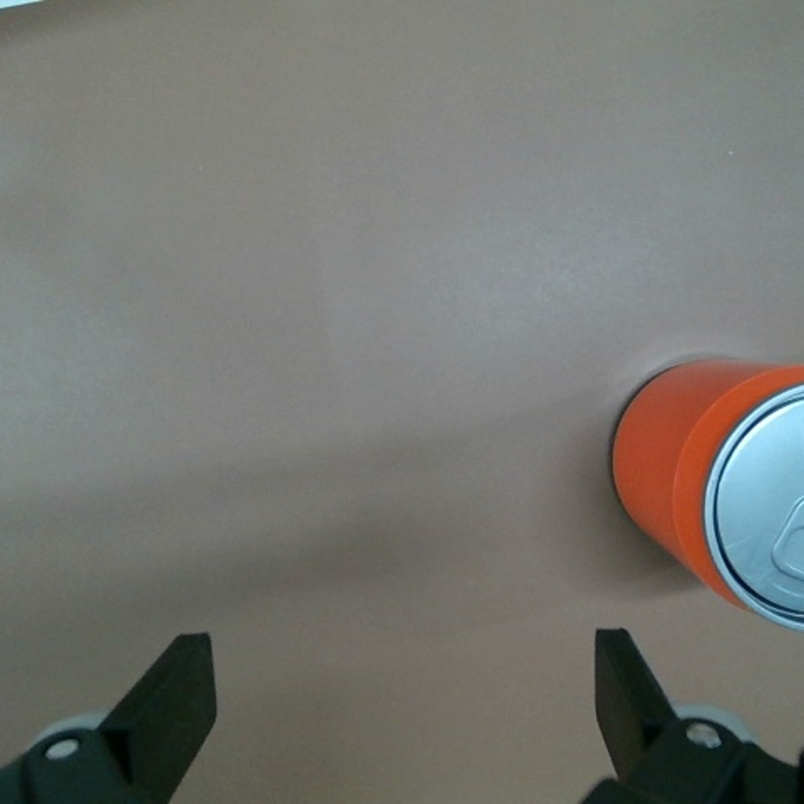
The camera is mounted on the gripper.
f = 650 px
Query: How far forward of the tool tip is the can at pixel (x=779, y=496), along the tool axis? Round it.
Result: About 24 cm
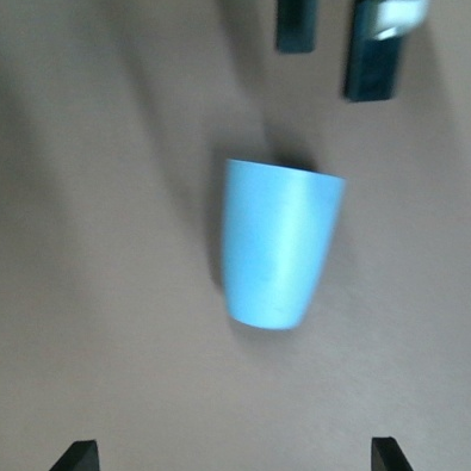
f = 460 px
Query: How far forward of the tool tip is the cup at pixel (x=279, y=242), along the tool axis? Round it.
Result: About 14 cm
